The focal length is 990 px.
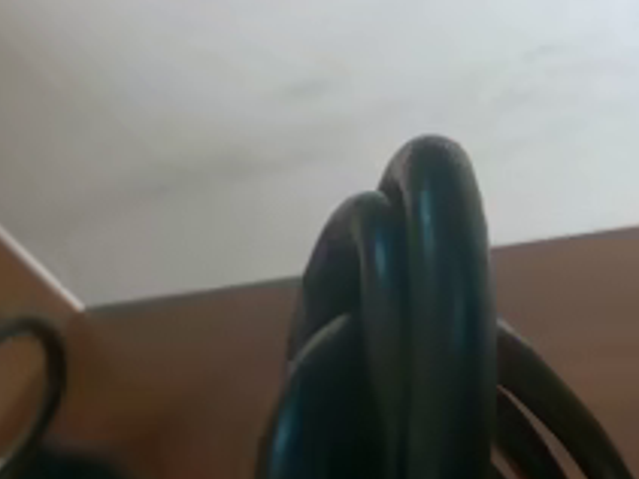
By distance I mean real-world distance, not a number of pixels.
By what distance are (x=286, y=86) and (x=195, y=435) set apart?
293 mm

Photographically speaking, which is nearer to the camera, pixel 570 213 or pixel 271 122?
pixel 570 213

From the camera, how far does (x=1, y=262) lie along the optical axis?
1.100 metres

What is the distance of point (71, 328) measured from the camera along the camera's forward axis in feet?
3.724

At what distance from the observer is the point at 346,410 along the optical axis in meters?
0.083

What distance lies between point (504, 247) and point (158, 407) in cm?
34.3

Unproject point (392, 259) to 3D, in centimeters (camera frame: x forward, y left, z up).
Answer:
(8.9, -0.7, -0.2)

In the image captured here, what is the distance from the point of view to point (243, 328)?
2.918 feet

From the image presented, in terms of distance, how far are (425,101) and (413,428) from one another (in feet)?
2.003

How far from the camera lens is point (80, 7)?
2.544ft

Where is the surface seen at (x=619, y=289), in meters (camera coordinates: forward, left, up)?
(0.628, -0.193, -0.033)

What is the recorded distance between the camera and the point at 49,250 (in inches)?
42.68

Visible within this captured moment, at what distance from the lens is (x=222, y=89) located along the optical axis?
30.07 inches

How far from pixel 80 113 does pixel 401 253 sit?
819 millimetres

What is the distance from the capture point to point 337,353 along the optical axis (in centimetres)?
8.8

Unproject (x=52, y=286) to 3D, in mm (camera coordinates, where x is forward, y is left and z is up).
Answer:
(1139, 305, -56)

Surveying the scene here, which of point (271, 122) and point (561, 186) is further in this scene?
point (271, 122)

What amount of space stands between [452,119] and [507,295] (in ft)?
0.420

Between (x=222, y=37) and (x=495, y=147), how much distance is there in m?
0.211

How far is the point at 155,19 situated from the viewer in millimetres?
743
